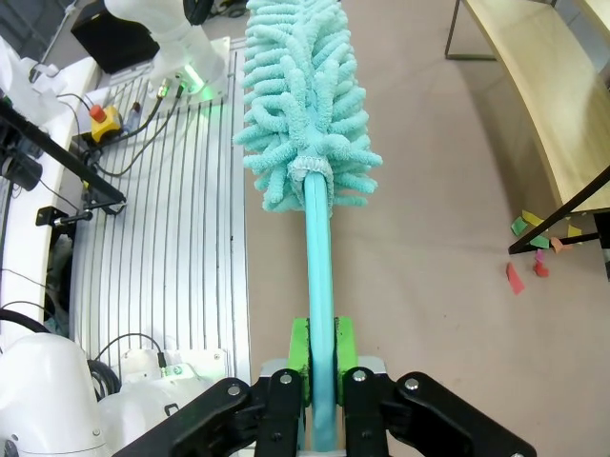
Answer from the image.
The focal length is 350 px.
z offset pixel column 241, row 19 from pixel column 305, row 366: 178 centimeters.
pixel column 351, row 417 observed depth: 9 centimeters.
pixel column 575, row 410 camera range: 36 centimeters.
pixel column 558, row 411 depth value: 37 centimeters.
